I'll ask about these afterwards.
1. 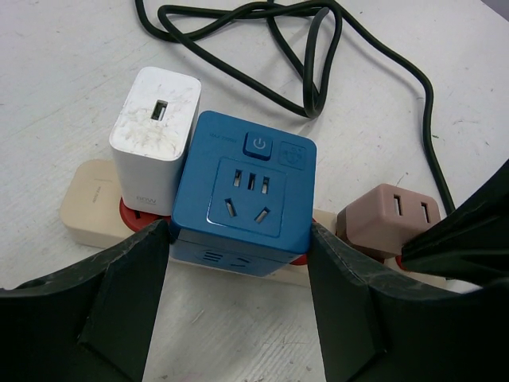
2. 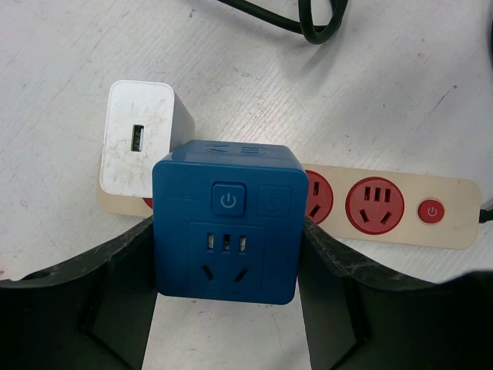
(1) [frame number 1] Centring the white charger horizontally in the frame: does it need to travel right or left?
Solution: right
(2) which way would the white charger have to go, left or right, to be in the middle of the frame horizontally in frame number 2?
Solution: right
